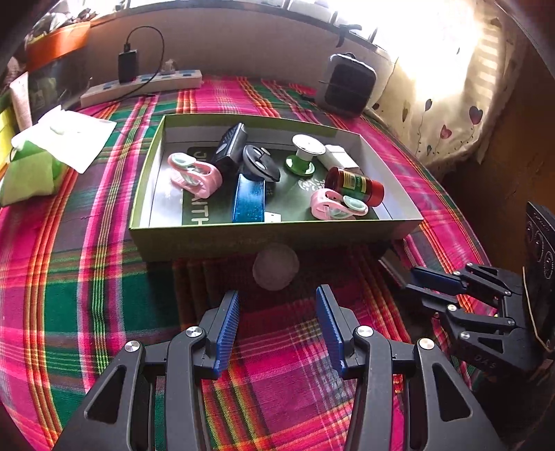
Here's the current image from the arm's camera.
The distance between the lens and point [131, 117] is 22.1 cm.
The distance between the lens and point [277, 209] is 17.7 cm.
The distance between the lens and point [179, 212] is 15.0 cm.
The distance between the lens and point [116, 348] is 8.7 cm.
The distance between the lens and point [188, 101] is 26.9 cm.
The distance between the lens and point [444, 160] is 50.5 cm.
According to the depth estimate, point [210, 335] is 7.7 cm from the camera.
